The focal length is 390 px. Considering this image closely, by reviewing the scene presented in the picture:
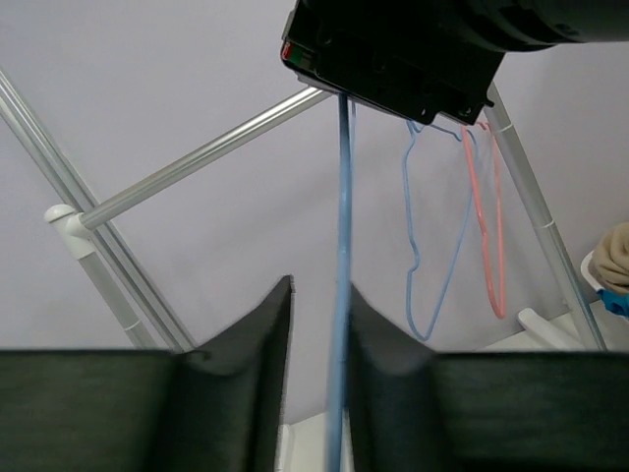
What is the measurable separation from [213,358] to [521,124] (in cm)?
64.8

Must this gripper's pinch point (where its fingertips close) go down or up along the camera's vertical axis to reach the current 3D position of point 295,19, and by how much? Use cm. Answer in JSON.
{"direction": "up", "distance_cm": 8.5}

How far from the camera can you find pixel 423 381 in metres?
0.04

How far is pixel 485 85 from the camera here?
136mm

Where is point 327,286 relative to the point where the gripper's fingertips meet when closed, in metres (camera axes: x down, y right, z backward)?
(0.067, 0.019, -0.533)

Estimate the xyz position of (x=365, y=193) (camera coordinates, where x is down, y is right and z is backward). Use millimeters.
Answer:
(-75, 78, -631)

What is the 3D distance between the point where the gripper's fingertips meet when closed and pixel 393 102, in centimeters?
7.3

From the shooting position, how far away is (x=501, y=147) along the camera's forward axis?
42.0 cm

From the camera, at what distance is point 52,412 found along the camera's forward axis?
31 millimetres

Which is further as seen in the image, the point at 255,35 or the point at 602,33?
the point at 255,35

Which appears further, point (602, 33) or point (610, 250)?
point (610, 250)

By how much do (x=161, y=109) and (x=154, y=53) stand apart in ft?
0.27

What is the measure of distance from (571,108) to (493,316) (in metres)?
0.36

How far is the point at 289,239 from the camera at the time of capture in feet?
2.17

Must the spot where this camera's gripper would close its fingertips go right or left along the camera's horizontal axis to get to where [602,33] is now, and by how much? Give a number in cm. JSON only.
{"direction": "right", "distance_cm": 5.4}

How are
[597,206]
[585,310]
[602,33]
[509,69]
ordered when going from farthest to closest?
[597,206] > [509,69] > [585,310] > [602,33]

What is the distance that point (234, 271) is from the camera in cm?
68.3

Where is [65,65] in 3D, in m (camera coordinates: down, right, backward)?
(-0.272, -0.396, -0.595)

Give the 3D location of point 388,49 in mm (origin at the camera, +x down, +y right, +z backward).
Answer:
(-60, 23, -122)

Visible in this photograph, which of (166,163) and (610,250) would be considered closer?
(610,250)

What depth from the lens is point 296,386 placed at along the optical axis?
2.450ft

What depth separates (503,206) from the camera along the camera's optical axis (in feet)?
2.06

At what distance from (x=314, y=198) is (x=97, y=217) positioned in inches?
12.72

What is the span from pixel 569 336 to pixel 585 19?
2.159 ft

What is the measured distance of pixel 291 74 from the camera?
1.921ft

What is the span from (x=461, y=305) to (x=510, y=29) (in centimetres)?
66.0

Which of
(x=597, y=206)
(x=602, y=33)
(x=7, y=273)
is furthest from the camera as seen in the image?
(x=597, y=206)
